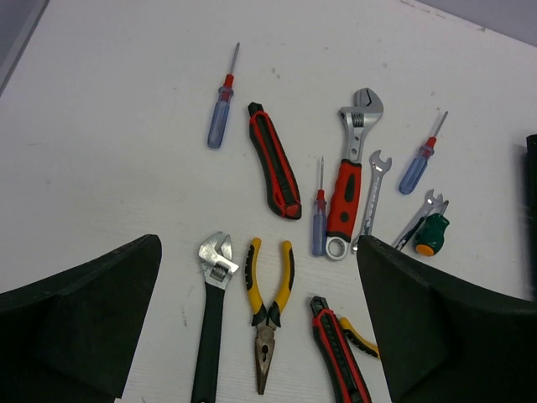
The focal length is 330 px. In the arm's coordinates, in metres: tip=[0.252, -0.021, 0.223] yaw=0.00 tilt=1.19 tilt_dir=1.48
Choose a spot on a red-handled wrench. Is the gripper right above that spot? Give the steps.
Red-handled wrench: at (358, 117)
Spot straight below the gripper: (218, 279)
Offset right in the image ≈ 0.182 m
Offset up in the image ≈ 0.220 m
Image right, in the arm's axes = (cos(yaw), sin(yaw)) = (cos(0.00), sin(0.00)) = (1.000, 0.000)
Image up, in the arm's axes = (-sin(yaw), cos(yaw)) = (0.000, 1.000)
Move = offset right * image right + offset up * image up = 0.182 * (1.000, 0.000) + 0.220 * (0.000, 1.000) = (0.182, 0.220) m
New position = tip + move = (0.252, -0.021) + (0.182, 0.220) = (0.434, 0.199) m
Distance to move = sqrt(0.182^2 + 0.220^2) = 0.286 m
Lined up (within 0.02 m)? 0.286 >= 0.02, so no
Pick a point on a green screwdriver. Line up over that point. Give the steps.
Green screwdriver: at (428, 241)
Spot straight below the gripper: (218, 279)
Offset right in the image ≈ 0.257 m
Offset up in the image ≈ 0.048 m
Image right, in the arm's axes = (cos(yaw), sin(yaw)) = (cos(0.00), sin(0.00)) = (1.000, 0.000)
Image up, in the arm's axes = (-sin(yaw), cos(yaw)) = (0.000, 1.000)
Move = offset right * image right + offset up * image up = 0.257 * (1.000, 0.000) + 0.048 * (0.000, 1.000) = (0.257, 0.048) m
New position = tip + move = (0.252, -0.021) + (0.257, 0.048) = (0.509, 0.027) m
Distance to move = sqrt(0.257^2 + 0.048^2) = 0.261 m
Lined up before the move (within 0.02 m)? 0.261 >= 0.02, so no
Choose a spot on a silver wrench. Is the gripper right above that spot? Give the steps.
Silver wrench: at (381, 167)
Spot straight below the gripper: (218, 279)
Offset right in the image ≈ 0.217 m
Offset up in the image ≈ 0.154 m
Image right, in the arm's axes = (cos(yaw), sin(yaw)) = (cos(0.00), sin(0.00)) = (1.000, 0.000)
Image up, in the arm's axes = (-sin(yaw), cos(yaw)) = (0.000, 1.000)
Move = offset right * image right + offset up * image up = 0.217 * (1.000, 0.000) + 0.154 * (0.000, 1.000) = (0.217, 0.154) m
New position = tip + move = (0.252, -0.021) + (0.217, 0.154) = (0.469, 0.133) m
Distance to move = sqrt(0.217^2 + 0.154^2) = 0.266 m
Lined up (within 0.02 m)? 0.266 >= 0.02, so no
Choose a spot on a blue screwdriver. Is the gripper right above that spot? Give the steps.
Blue screwdriver: at (418, 165)
Spot straight below the gripper: (218, 279)
Offset right in the image ≈ 0.269 m
Offset up in the image ≈ 0.158 m
Image right, in the arm's axes = (cos(yaw), sin(yaw)) = (cos(0.00), sin(0.00)) = (1.000, 0.000)
Image up, in the arm's axes = (-sin(yaw), cos(yaw)) = (0.000, 1.000)
Move = offset right * image right + offset up * image up = 0.269 * (1.000, 0.000) + 0.158 * (0.000, 1.000) = (0.269, 0.158) m
New position = tip + move = (0.252, -0.021) + (0.269, 0.158) = (0.521, 0.137) m
Distance to move = sqrt(0.269^2 + 0.158^2) = 0.312 m
Lined up (within 0.02 m)? 0.312 >= 0.02, so no
